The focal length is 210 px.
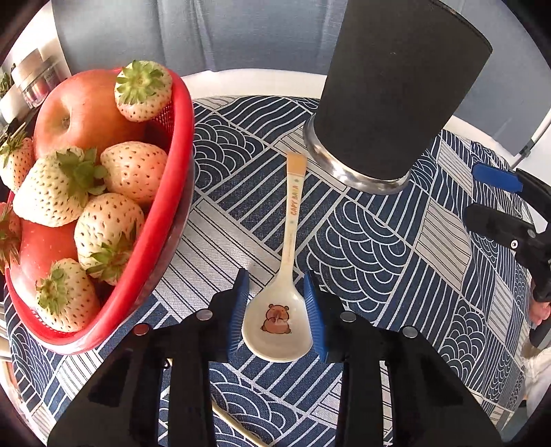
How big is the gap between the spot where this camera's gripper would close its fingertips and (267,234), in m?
0.030

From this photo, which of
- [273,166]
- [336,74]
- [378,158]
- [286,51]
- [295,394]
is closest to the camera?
[295,394]

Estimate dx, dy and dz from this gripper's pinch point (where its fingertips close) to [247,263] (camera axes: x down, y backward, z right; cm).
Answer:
(-1.0, -0.1, -1.7)

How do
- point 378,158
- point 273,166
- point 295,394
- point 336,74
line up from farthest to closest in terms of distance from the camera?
point 273,166, point 378,158, point 336,74, point 295,394

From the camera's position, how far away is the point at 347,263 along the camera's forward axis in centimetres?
13.9

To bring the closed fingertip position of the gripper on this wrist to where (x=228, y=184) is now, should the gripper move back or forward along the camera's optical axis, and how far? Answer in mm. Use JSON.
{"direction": "forward", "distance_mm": 26}

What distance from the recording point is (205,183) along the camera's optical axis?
15.4cm

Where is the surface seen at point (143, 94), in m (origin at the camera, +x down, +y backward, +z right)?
(-0.054, -0.064, -0.055)

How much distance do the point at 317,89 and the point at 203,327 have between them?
29.0cm

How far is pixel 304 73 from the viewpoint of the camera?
248 millimetres

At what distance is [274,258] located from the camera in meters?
0.135

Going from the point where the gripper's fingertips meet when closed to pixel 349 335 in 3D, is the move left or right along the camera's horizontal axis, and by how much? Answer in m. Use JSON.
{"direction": "right", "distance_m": 0.027}

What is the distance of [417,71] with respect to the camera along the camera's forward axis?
0.243 ft

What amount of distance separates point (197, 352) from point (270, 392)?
0.077 m

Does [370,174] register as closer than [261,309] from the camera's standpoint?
No

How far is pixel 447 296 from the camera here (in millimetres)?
132

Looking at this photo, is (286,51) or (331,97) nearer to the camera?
(331,97)

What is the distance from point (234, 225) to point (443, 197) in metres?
0.218

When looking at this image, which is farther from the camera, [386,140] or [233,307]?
[386,140]

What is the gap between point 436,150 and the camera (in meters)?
0.214

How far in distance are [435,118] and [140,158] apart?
0.559ft

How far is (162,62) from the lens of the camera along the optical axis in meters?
0.197

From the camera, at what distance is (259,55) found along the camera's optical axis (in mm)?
217

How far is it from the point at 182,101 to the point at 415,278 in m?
0.192

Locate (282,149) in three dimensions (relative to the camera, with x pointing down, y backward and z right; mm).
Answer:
(-65, -177, 7)

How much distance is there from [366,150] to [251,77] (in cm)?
19.7

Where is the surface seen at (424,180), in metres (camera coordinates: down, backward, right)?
(-0.047, -0.186, 0.164)
